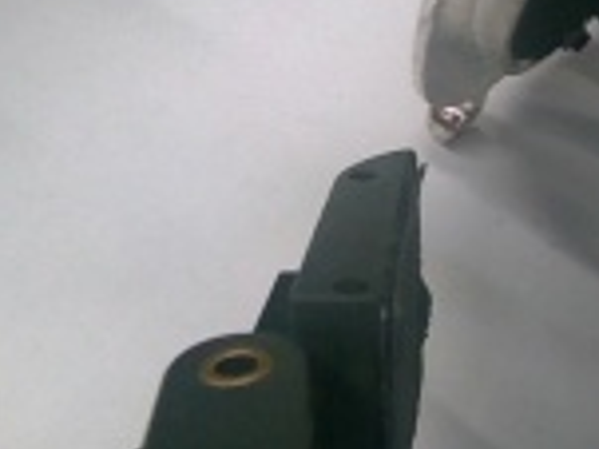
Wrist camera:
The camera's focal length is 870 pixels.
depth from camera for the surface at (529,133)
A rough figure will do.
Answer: 18 centimetres
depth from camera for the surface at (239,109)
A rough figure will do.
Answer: 19 centimetres
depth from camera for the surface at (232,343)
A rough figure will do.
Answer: 7 centimetres
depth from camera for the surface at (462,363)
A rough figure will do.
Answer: 15 centimetres
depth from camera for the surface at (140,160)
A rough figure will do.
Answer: 19 centimetres
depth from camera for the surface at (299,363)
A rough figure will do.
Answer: 7 centimetres
